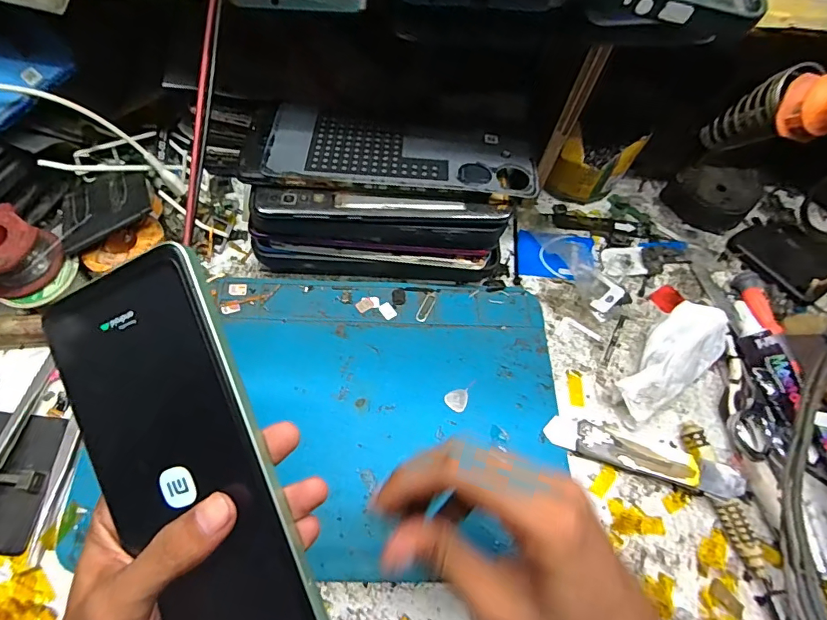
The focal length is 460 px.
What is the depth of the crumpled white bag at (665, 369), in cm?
30.8
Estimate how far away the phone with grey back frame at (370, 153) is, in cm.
28.6
